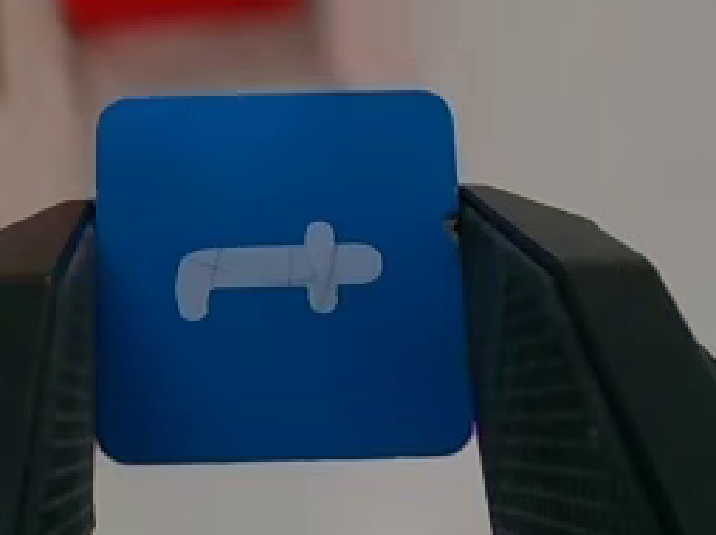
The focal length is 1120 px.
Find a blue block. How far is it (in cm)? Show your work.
Location: (283, 322)
Edges: (277, 97), (286, 458)
Apparent size = sqrt((286 - 277)^2 + (458 - 97)^2) = 361 px
True size: about 3.1 cm
Distance from the camera = focal length * true size / apparent size = 1120 * 3.1 / 361 = 9.6 cm
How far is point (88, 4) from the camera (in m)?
0.135
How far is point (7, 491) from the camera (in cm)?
6.1
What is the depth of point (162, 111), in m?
0.101
